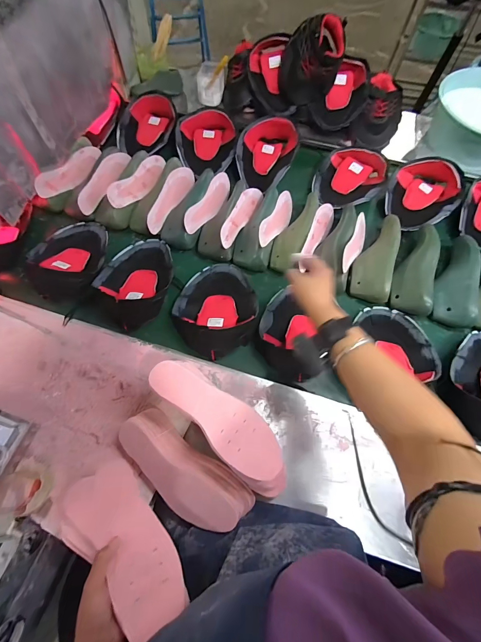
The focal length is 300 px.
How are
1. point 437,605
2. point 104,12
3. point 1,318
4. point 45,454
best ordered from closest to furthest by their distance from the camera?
point 437,605 < point 45,454 < point 1,318 < point 104,12

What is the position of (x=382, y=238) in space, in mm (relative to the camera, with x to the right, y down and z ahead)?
(347, -199, 753)

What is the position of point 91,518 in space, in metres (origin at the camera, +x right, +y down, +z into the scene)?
(-0.218, 0.288, 0.415)

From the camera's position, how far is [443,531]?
0.774 feet

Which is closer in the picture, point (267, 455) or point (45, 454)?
point (267, 455)

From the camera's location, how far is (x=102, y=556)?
38.2 centimetres

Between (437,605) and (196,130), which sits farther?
(196,130)

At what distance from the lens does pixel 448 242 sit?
0.805 m

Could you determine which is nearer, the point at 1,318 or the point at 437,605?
the point at 437,605

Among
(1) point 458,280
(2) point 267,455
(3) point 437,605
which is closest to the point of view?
(3) point 437,605

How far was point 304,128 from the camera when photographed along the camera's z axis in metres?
0.991

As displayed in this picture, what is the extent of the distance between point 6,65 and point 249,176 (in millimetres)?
590

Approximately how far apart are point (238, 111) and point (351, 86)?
347 mm

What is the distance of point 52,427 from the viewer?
0.543 meters

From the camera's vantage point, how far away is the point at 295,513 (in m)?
0.508

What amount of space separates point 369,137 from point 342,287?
0.530 m

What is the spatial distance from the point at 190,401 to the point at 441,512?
337 mm

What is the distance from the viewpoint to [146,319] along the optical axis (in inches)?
26.96

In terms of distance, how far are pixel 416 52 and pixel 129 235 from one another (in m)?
2.492

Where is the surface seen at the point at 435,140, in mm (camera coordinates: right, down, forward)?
(601, -555, 969)

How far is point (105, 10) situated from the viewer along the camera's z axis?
82.2 cm

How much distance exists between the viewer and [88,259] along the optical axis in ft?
2.426

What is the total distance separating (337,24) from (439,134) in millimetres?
433
